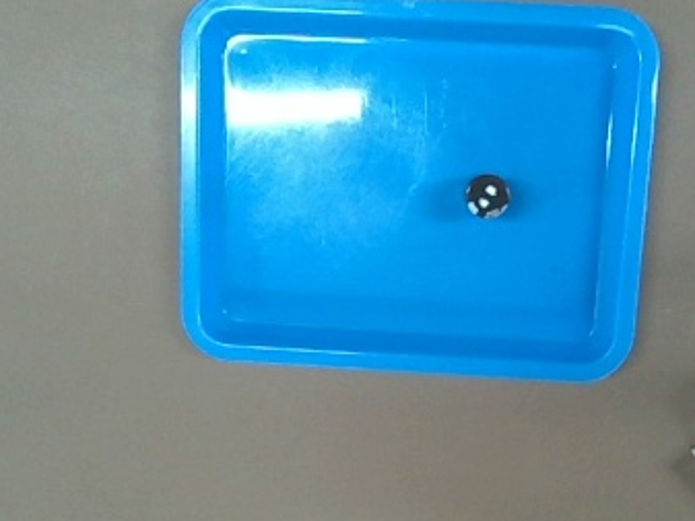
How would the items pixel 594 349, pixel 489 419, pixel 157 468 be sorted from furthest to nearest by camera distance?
pixel 157 468
pixel 489 419
pixel 594 349

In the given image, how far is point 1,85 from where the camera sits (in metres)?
0.631

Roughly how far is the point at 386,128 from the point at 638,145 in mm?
181

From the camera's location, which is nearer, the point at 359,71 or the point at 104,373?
the point at 359,71

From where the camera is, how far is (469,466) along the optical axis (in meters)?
0.617

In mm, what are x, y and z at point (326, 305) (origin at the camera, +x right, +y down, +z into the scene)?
(-14, 35, 616)

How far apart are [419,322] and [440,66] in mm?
190

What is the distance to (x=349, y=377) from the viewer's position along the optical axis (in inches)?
24.47

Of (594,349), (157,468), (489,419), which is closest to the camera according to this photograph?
(594,349)

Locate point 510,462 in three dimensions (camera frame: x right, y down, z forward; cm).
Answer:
(12.8, 15.9, 61.2)

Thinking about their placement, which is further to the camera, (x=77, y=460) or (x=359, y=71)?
(x=77, y=460)

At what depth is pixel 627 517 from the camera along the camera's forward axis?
0.604m

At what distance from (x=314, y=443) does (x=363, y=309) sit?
0.116m

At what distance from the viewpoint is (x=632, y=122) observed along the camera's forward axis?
54.9cm

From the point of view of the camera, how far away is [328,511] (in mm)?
637

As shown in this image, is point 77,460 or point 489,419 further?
point 77,460

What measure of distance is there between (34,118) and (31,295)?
0.135 meters

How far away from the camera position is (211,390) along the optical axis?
63.8 cm

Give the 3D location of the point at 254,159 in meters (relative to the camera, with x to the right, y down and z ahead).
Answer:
(-0.067, -0.074, 0.611)

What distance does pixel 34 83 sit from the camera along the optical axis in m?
0.627

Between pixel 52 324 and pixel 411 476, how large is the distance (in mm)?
306

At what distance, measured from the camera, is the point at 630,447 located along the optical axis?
598mm

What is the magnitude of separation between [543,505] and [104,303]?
0.379 meters
